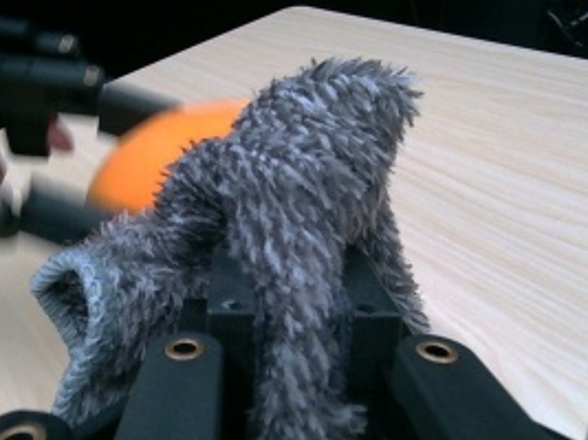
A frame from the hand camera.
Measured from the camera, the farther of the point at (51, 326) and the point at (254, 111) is the point at (51, 326).
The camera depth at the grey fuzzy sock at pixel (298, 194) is 3 inches.
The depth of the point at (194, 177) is 4 inches.
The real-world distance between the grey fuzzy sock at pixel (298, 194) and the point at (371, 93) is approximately 1 inch.
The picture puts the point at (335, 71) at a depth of 4 inches.
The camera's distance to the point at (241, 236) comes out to 3 inches.
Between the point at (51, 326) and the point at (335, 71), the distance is 10 inches.
